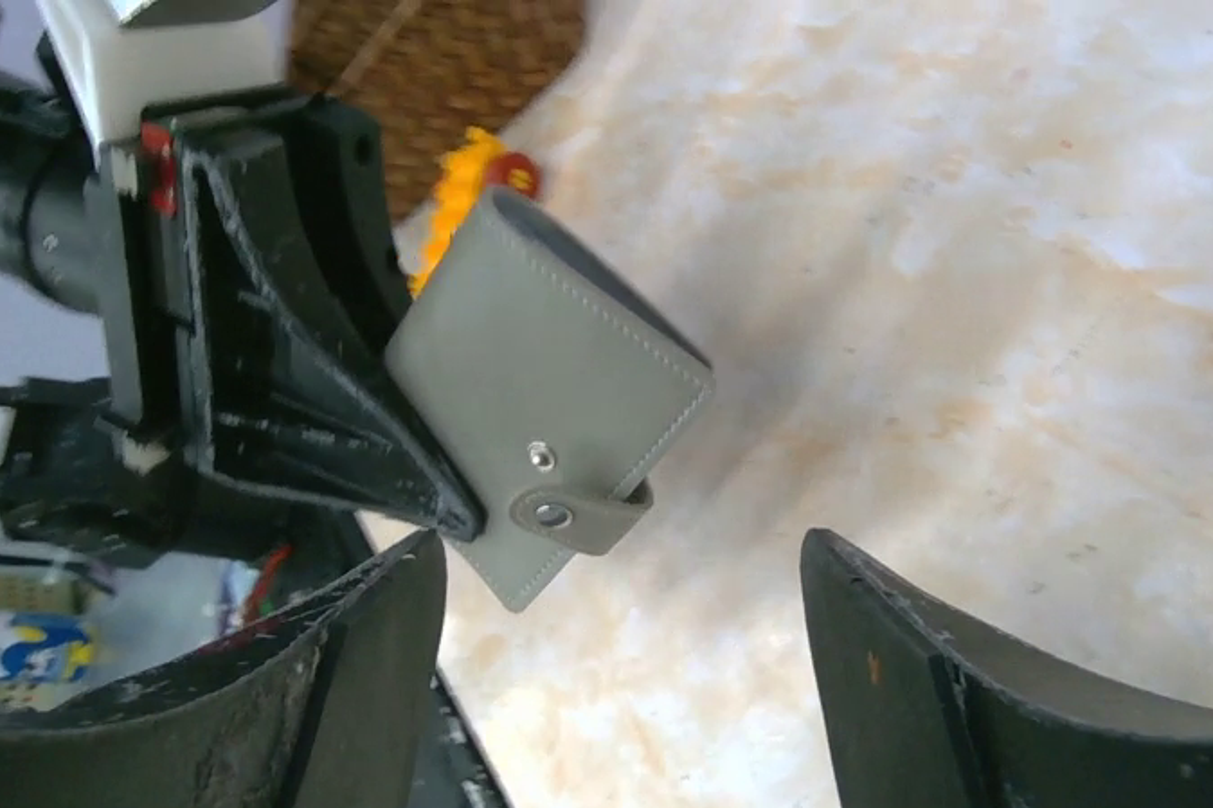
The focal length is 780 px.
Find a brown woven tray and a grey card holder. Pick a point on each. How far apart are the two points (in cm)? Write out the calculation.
Brown woven tray: at (440, 63), depth ≈ 38.3 cm
Grey card holder: at (557, 382), depth ≈ 19.6 cm
Difference across the image ≈ 18.8 cm
Depth difference = 38.3 − 19.6 = 18.7 cm
Distance = √(difference across the image² + depth difference²) = √(18.8² + 18.7²) = 26.5 cm
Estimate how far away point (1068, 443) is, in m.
0.192
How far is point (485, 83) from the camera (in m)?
0.396
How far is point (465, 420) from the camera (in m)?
0.212
